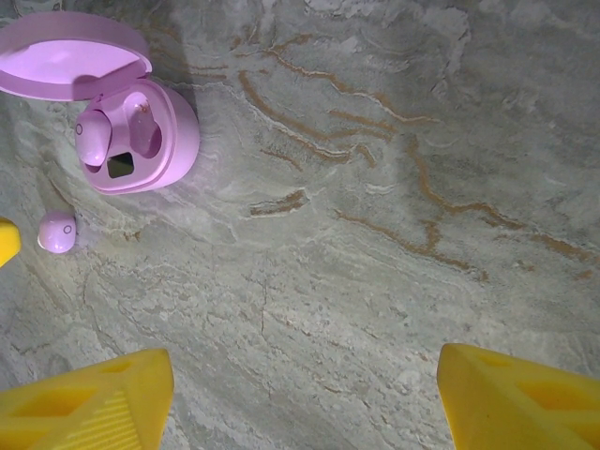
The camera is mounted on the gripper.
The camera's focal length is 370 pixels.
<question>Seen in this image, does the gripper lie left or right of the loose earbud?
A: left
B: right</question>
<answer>B: right</answer>
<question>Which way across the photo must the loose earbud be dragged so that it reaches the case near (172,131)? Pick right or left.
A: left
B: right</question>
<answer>B: right</answer>
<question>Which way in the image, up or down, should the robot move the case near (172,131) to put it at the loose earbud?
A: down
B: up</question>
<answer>A: down</answer>
